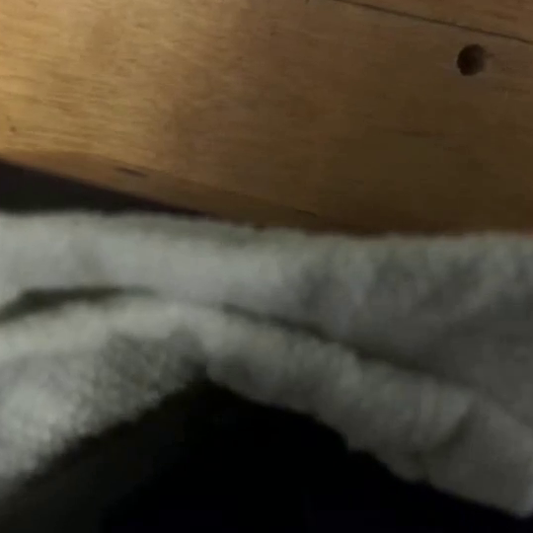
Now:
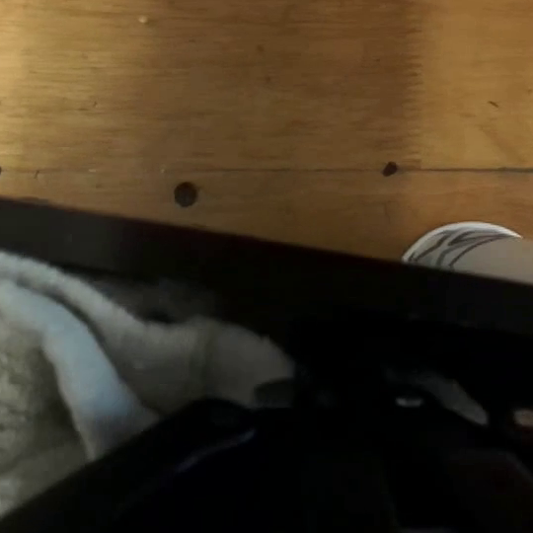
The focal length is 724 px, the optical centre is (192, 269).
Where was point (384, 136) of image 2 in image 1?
out of view
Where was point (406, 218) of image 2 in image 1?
out of view
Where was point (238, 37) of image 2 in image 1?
out of view
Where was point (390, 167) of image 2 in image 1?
out of view
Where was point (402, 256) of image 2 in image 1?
out of view
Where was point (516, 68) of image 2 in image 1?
out of view
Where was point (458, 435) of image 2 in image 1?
on the gripper
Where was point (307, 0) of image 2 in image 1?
out of view
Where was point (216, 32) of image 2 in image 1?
out of view
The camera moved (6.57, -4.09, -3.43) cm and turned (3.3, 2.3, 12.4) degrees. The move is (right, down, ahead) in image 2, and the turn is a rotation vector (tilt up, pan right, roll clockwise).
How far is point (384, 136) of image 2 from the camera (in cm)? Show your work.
Match in image 1: out of view, so can't triangulate
Depth by eye ≈ 27.1 cm
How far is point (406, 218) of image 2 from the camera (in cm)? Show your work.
Match in image 1: out of view, so can't triangulate
Depth by eye ≈ 27.5 cm
